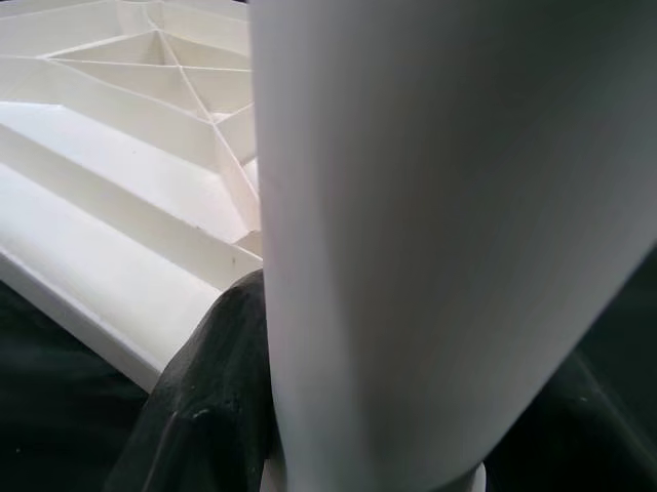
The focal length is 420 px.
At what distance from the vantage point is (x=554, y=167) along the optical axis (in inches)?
1.87

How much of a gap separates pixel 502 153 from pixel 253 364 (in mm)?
43

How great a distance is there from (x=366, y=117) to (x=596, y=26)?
0.024 metres

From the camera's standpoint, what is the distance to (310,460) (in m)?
0.063

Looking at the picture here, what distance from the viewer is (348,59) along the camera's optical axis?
0.047 meters

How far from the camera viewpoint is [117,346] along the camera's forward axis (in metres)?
0.120

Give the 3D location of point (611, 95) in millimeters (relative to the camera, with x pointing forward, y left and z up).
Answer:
(44, -30, 15)

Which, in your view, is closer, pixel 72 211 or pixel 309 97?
pixel 309 97

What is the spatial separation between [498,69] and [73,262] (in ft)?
0.475

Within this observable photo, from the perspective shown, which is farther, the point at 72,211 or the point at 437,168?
the point at 72,211

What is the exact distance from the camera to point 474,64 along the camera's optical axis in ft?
0.140

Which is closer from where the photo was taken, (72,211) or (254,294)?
(254,294)

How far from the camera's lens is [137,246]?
0.152m

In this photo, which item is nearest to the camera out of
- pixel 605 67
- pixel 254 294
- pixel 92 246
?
pixel 605 67

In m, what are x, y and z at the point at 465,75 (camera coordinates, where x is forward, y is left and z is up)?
(0.043, -0.014, 0.017)

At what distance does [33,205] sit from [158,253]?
0.185 feet

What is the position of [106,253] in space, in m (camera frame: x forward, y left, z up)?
(0.148, 0.078, -0.005)

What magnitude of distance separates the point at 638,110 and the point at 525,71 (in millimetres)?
13

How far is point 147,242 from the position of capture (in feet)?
0.499

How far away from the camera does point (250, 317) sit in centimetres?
6.5

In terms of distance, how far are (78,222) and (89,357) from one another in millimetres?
58

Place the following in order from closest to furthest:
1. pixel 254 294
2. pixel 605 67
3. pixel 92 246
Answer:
1. pixel 605 67
2. pixel 254 294
3. pixel 92 246

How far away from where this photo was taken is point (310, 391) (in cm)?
5.9
